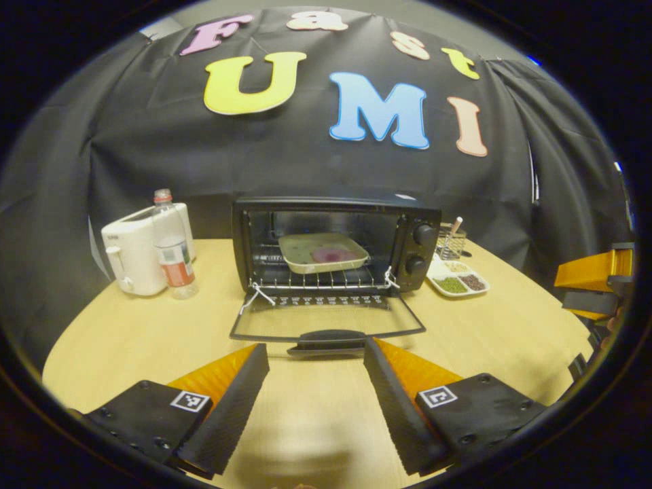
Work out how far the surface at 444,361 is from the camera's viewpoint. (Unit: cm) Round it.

Around 26 centimeters

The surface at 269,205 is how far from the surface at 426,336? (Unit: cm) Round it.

Around 36 centimeters

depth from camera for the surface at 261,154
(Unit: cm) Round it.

Around 60 centimeters

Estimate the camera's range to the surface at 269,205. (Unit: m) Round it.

Around 0.33 meters

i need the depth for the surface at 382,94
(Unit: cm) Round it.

Around 58 centimeters

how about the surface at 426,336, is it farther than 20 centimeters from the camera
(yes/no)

Yes

